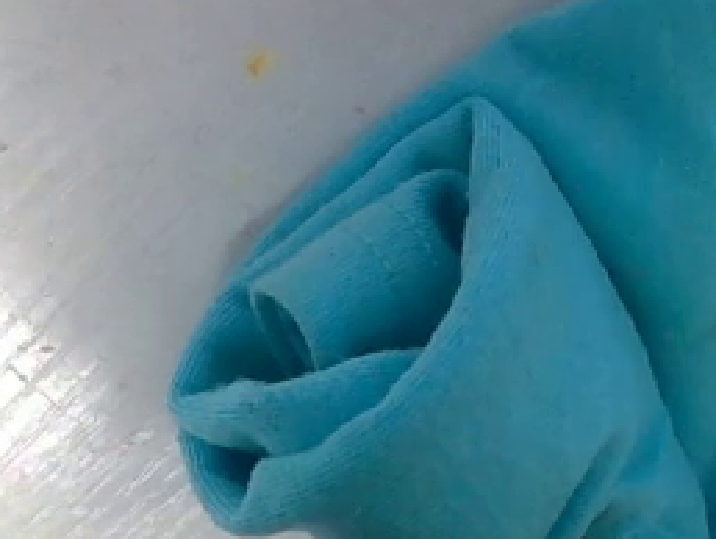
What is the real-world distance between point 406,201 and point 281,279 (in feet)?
0.057

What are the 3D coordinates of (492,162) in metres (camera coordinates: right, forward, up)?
(0.016, 0.129, 0.012)

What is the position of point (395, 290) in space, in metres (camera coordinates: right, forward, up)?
(0.005, 0.130, -0.003)

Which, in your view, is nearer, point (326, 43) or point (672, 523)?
point (326, 43)

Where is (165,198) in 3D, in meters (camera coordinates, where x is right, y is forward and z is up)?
(-0.023, 0.138, 0.008)

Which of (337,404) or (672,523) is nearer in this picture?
(337,404)

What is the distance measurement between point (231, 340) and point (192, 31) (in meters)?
0.036

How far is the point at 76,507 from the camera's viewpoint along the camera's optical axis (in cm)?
15.5

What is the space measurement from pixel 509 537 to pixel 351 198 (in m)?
0.046

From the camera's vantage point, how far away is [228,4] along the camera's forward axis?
0.427 feet

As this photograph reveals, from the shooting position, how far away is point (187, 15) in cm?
13.0

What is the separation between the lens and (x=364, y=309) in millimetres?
130

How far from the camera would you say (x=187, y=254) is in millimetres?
142

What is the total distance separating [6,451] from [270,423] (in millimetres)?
43

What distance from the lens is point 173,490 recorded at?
15.7cm

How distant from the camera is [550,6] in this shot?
0.450ft

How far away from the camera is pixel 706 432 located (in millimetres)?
162

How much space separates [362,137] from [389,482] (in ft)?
0.145

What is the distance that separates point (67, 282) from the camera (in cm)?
14.1
